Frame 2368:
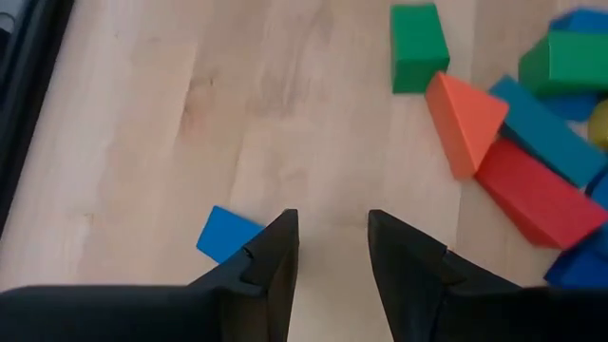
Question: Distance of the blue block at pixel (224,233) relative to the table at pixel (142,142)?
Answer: 3.5 inches

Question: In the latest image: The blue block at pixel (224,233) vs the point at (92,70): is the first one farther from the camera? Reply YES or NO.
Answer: NO

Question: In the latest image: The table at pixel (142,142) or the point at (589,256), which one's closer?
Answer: The point at (589,256)

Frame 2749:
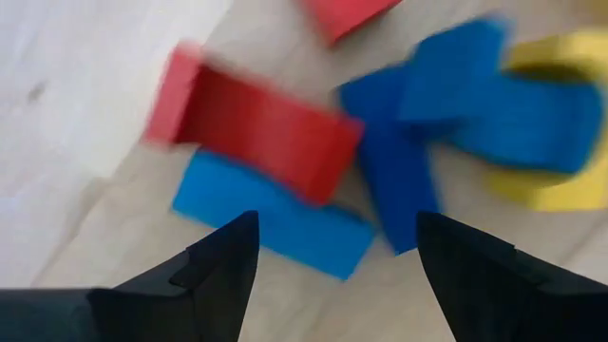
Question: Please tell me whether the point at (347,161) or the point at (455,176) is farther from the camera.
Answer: The point at (455,176)

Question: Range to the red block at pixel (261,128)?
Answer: 4.1 inches

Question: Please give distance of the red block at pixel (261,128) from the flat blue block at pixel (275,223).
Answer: 1.4 inches

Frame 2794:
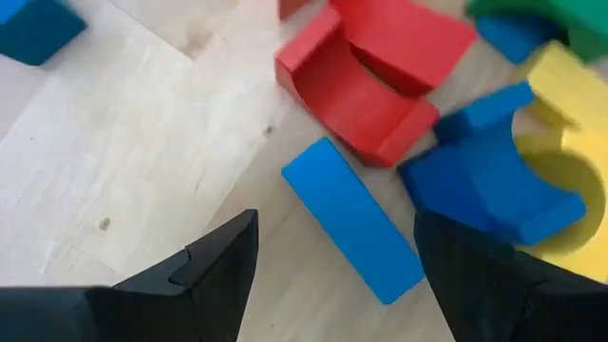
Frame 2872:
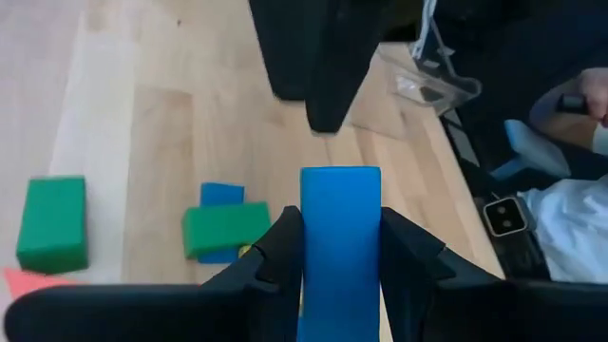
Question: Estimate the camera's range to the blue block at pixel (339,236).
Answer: 3.7 inches

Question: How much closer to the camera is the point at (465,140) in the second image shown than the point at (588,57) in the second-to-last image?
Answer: 0.8 inches

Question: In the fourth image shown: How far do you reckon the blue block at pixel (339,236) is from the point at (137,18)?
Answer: 12.6 inches

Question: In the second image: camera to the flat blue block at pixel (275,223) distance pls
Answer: 4.4 inches

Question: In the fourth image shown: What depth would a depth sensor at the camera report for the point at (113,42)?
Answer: 10.8 inches

